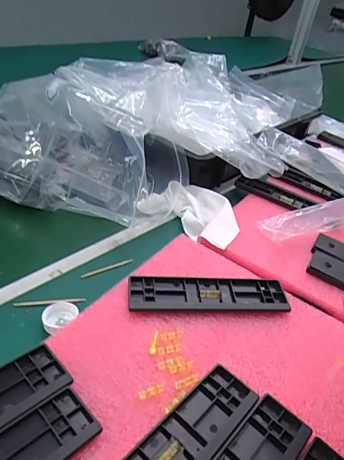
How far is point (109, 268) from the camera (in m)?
0.413
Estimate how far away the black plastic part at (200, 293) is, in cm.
37.7
